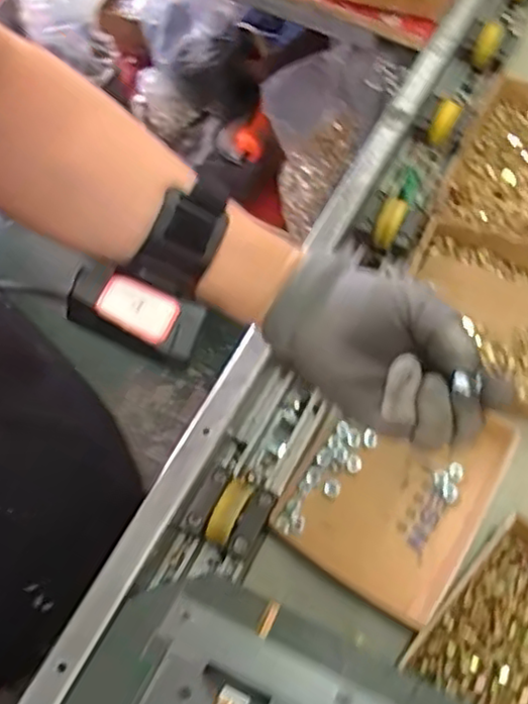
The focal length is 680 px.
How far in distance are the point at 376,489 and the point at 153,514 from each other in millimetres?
179

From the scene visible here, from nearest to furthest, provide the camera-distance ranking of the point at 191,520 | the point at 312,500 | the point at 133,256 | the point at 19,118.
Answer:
the point at 19,118 → the point at 133,256 → the point at 191,520 → the point at 312,500

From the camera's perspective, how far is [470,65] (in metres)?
0.758

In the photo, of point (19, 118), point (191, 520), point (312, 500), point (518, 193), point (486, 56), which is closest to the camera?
point (19, 118)

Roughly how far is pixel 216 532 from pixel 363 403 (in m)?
0.179

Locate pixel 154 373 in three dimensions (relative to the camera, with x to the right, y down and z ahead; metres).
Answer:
(-0.218, 0.042, 1.406)

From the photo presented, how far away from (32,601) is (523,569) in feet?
1.336

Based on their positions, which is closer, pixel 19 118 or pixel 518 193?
pixel 19 118

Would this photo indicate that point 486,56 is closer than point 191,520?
No

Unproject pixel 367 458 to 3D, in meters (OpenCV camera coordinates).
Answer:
(0.085, 0.086, 0.552)

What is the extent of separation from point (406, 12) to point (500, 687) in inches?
25.62

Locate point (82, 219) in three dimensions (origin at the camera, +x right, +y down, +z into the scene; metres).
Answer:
(-0.092, -0.067, 0.354)

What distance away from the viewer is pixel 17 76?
32.6cm

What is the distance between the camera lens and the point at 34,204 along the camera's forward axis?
348 millimetres

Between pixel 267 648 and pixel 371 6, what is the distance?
2.162 ft

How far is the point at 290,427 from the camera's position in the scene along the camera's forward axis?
56.6 centimetres

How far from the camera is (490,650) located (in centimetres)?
48.2

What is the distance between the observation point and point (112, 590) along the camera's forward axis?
1.480ft

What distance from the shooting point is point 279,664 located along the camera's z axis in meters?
0.350

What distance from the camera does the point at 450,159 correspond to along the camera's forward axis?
678 millimetres

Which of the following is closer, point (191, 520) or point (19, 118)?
point (19, 118)

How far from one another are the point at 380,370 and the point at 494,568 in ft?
0.737

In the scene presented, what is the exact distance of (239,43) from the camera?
3.686ft
